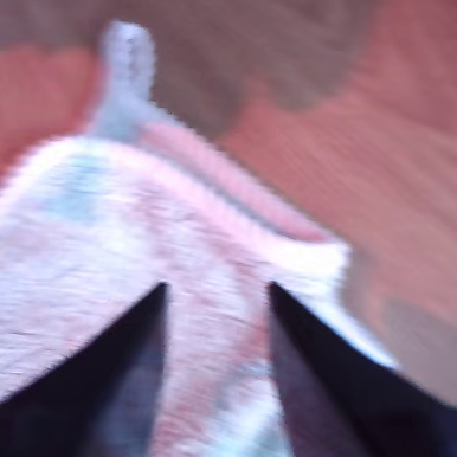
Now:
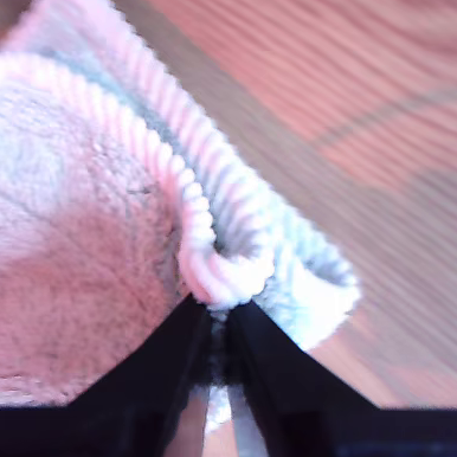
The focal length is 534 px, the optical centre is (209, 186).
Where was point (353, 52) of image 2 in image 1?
[444, 249]
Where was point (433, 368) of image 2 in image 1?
out of view
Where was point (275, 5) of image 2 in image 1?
[385, 197]
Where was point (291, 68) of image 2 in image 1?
[391, 248]
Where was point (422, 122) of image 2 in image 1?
out of view
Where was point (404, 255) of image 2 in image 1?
out of view
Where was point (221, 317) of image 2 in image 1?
on the gripper
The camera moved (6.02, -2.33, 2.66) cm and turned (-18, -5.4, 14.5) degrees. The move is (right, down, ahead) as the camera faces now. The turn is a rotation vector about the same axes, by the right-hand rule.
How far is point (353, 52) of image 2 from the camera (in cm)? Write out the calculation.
Match in image 1: (444, 249)
Lens distortion: small
With the camera's turn undone = (444, 249) rotated by (18, 5.4, -14.5) degrees = (502, 7)
Shift in x = 502 - 353 = 149 px
Pixels from centre = 502 - 209 = 293 px
Depth = (focal length * move right - pixels from centre * move ahead) / shift = (534 * 6.02 - 293 * 2.66) / 149 = (3214.68 - 779.38) / 149 = 2435.3 / 149 = 16.3 cm
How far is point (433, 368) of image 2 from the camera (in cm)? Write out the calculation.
Match in image 1: out of view, so can't triangulate
Depth: about 17.1 cm
